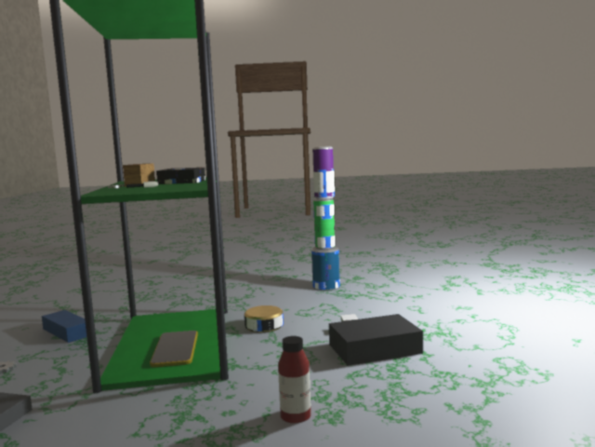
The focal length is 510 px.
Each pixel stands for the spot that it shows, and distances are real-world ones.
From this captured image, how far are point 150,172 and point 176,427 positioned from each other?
18.72 inches

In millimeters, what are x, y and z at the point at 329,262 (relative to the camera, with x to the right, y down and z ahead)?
(84, 101, 1348)

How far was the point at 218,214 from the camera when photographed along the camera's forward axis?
1.178 meters

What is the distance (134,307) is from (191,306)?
0.146 metres

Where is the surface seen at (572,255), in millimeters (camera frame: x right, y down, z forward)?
(876, 102, 1635)

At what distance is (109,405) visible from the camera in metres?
0.805

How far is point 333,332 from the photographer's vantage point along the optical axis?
38.33 inches

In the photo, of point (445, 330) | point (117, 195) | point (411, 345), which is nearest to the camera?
point (117, 195)

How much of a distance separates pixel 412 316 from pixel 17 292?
3.633 ft

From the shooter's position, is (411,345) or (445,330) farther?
(445,330)

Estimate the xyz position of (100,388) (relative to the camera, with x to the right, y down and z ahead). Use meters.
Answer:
(-0.326, 0.274, 0.851)

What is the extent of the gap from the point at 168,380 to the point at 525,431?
0.554 metres

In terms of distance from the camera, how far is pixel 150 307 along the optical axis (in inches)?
50.54

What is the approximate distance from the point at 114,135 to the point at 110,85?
10.6cm

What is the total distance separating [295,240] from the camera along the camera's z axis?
2063 mm

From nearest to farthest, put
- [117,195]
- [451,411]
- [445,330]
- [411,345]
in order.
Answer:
1. [451,411]
2. [117,195]
3. [411,345]
4. [445,330]

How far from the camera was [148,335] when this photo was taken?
3.488ft

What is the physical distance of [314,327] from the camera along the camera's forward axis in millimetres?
1104

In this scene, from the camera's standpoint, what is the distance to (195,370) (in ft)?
2.926

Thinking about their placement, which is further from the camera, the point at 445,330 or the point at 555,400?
the point at 445,330

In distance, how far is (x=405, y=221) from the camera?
2.425 m

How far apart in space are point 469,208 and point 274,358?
2075 millimetres
